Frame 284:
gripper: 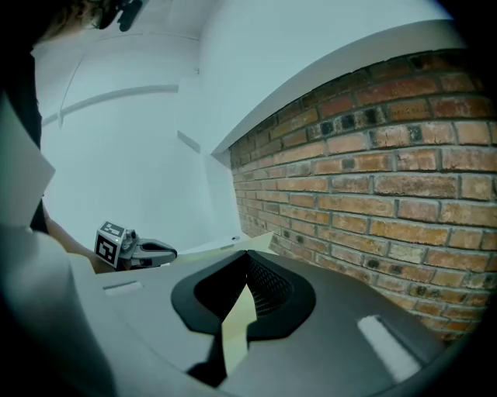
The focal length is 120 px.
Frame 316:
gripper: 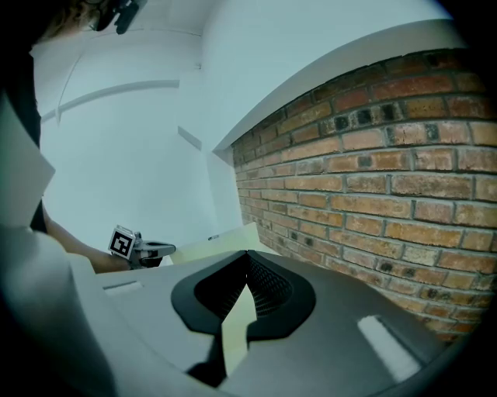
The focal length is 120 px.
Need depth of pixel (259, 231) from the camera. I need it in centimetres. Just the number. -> 74.5
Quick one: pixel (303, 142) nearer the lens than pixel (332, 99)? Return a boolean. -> false
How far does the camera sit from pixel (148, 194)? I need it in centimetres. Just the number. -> 70.5
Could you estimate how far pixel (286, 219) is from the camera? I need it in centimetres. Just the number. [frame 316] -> 52.3
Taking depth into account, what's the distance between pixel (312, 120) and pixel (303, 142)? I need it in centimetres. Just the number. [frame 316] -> 8.2
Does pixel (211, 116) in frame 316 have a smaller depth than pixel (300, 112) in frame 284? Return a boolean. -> false
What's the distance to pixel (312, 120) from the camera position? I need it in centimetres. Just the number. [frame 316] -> 32.3
